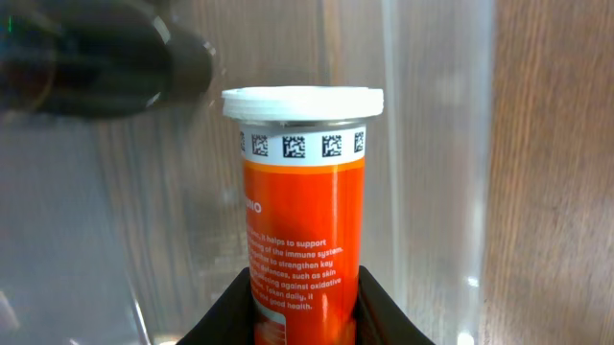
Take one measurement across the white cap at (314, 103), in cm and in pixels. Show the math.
True span ≈ 3.4 cm
Endpoints: (224, 103), (383, 103)
Span in the image = 383 - 224 = 159 px
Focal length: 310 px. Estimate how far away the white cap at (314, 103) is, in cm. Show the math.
Depth = focal length × true span / span in the image = 310 × 3.4 / 159 = 6.6 cm
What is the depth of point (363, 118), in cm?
6.6
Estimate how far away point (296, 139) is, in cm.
6.3
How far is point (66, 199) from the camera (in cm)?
15.1
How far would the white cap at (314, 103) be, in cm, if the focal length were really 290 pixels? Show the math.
Depth = focal length × true span / span in the image = 290 × 3.4 / 159 = 6.2 cm
